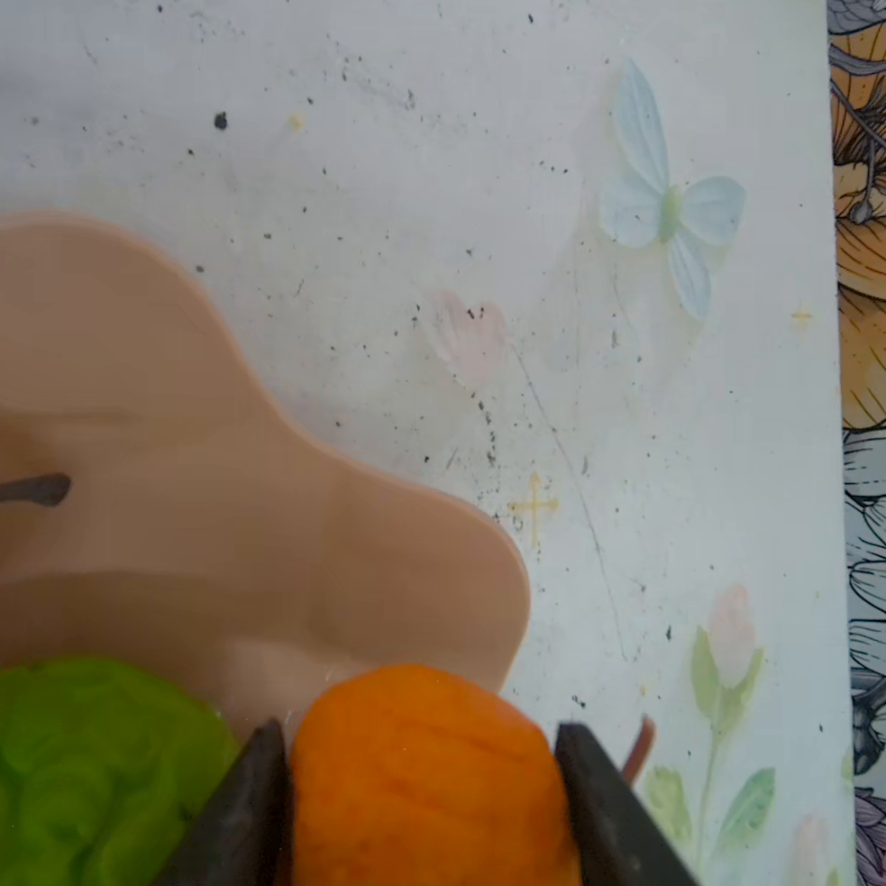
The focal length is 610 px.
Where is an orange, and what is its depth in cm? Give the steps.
Pixel: (428, 780)
Edge pixels: (294, 793), (564, 793)
Size in pixels = 564 - 294 = 270 px
True size ≈ 3.5 cm
Depth = focal length · true size / size in pixels = 610 · 3.5 / 270 = 7.9 cm
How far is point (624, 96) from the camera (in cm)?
27.8
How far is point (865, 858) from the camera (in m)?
0.41
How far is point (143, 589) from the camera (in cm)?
13.6
